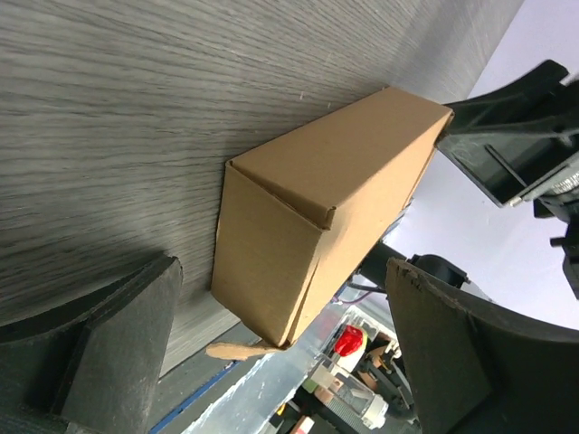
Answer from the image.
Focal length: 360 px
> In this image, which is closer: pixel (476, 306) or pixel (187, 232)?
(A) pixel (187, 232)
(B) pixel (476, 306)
B
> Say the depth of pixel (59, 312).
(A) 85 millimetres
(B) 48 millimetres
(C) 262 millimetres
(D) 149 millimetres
A
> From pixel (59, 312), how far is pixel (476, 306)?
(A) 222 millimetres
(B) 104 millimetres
B
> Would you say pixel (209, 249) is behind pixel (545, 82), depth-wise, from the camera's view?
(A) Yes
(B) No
B
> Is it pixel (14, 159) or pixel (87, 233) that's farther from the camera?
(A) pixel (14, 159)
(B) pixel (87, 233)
B
